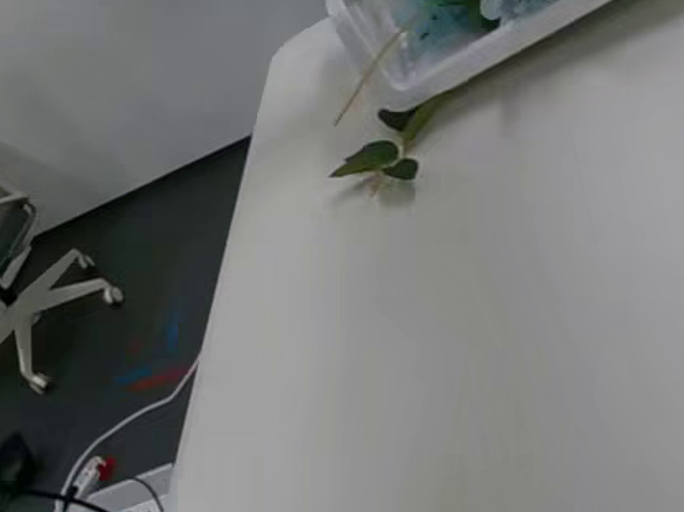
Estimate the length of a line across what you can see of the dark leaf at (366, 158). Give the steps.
Real span: about 4.8 cm
Opposite edges: (344, 164), (398, 150)
Apparent span = sqrt((398 - 344)^2 + (164 - 150)^2) = 56 px
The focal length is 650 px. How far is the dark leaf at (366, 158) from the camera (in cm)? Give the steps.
Distance from the camera = focal length * real span / apparent span = 650 * 4.8 / 56 = 55.7 cm
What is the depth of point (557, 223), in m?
0.42
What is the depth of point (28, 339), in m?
2.23
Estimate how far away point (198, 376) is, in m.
0.50
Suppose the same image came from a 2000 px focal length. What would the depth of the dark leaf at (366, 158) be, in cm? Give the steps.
Distance from the camera = focal length * real span / apparent span = 2000 * 4.8 / 56 = 171.4 cm
